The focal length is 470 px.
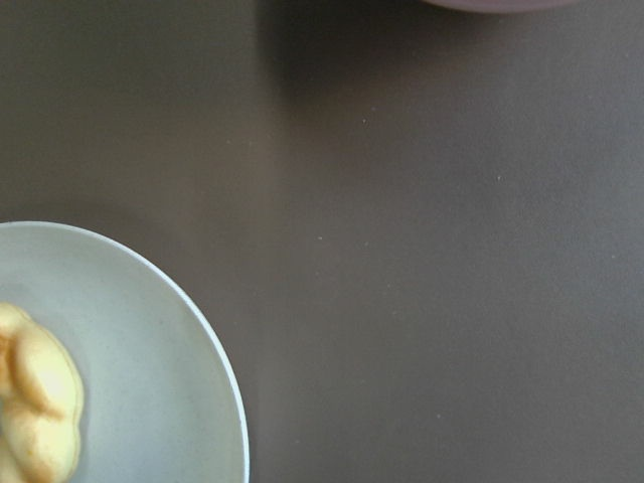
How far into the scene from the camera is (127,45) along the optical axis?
0.233m

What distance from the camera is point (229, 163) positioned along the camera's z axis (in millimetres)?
224

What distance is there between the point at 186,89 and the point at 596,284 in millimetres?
209

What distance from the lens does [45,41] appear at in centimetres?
23.9

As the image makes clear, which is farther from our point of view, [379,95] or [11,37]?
[11,37]

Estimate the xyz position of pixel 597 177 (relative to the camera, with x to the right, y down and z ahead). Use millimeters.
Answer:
(120, -27, 203)

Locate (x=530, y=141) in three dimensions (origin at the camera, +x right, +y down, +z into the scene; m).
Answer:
(0.093, -0.044, 0.207)

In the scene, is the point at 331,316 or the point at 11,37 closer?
the point at 331,316

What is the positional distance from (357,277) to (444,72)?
0.102 meters

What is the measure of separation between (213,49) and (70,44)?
7.6cm

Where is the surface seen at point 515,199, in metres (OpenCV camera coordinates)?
(0.086, -0.018, 0.207)

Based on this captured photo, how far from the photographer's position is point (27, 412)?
0.203m

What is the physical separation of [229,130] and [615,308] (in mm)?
191

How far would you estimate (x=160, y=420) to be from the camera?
219mm

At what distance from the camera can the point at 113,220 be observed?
9.07 inches

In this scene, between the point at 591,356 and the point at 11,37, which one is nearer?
the point at 591,356

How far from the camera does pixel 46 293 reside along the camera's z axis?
0.748 feet

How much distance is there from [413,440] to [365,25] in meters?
0.192

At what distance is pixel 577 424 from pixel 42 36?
0.316 meters

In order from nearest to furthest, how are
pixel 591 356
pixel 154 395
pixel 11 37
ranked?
pixel 591 356
pixel 154 395
pixel 11 37

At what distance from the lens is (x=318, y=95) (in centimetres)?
22.0

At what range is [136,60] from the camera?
0.761 feet

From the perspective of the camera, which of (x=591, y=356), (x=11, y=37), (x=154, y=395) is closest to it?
(x=591, y=356)
